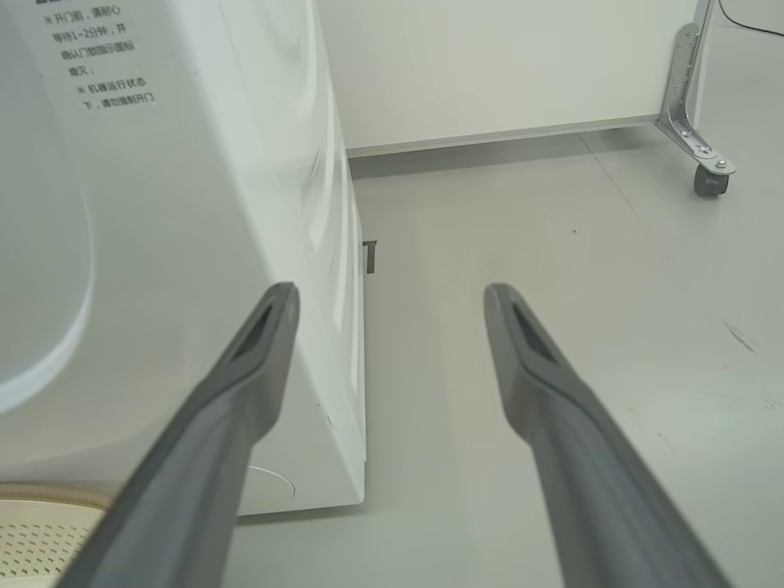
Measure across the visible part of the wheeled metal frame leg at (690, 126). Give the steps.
Physical span: about 22.0 cm
Edges: (673, 56), (708, 194)
Apparent span = sqrt((708 - 673)^2 + (194 - 56)^2) = 142 px
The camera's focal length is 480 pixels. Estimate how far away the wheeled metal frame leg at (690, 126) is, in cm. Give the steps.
Distance = focal length * physical span / apparent span = 480 * 22.0 / 142 = 74.4 cm
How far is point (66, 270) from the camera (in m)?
0.242
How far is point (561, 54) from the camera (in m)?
0.716
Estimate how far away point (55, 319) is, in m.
0.265
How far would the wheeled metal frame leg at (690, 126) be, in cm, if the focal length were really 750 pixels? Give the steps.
Distance = focal length * physical span / apparent span = 750 * 22.0 / 142 = 116.2 cm
